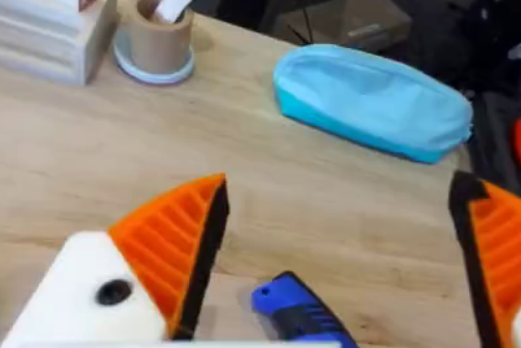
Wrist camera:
how long is the light-blue pouch actually, not in the image
Tell me briefly.
Somewhere around 24.0 centimeters.

Any idea how wide the light-blue pouch is? Tell me briefly.
Somewhere near 10.1 centimeters.

Depth estimate for the screwdriver, please. Tell me briefly.
37.4 centimeters.

What's the 3D distance the screwdriver near (314, 326) to the light-blue pouch near (372, 100)? Tell me briefly.
Straight line: 25.6 centimeters.

